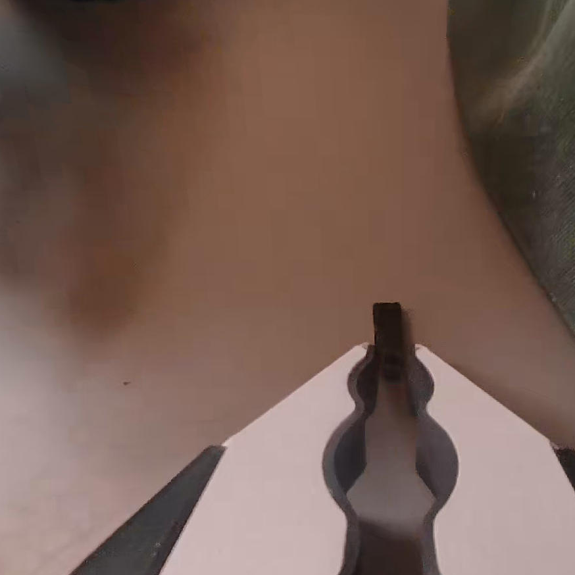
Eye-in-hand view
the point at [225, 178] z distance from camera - 191mm.
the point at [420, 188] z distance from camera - 185mm.
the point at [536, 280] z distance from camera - 166mm.
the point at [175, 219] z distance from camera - 185mm.
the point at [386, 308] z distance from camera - 161mm.
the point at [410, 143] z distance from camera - 194mm.
